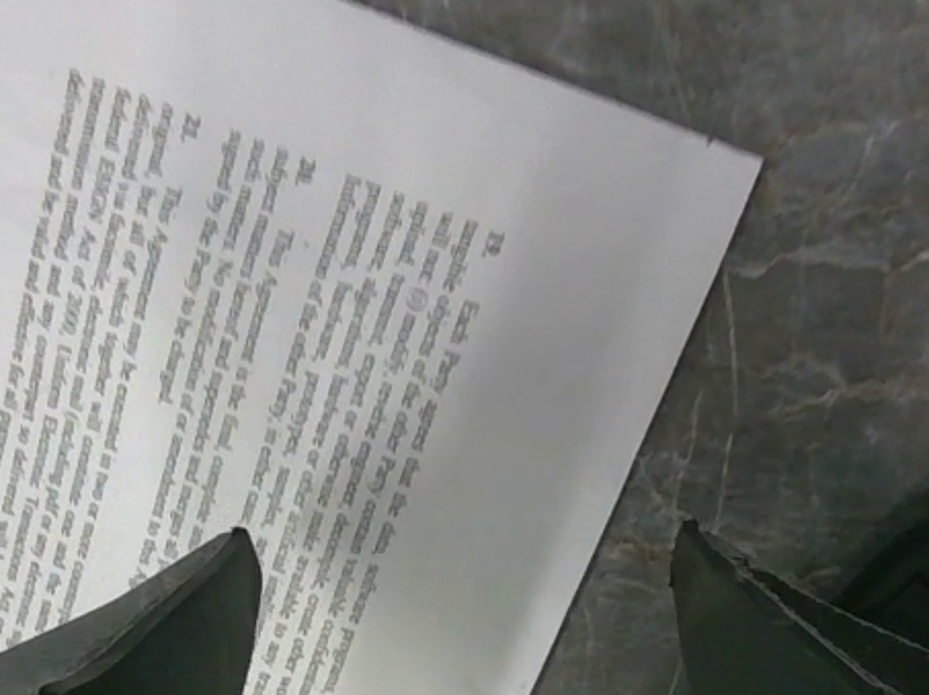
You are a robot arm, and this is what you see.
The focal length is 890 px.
Input: Does reaching the sheet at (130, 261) mean moving the hand left or right?
Output: left
Input: How far must you still advance to be level with the sheet in m?
Output: 0.046 m
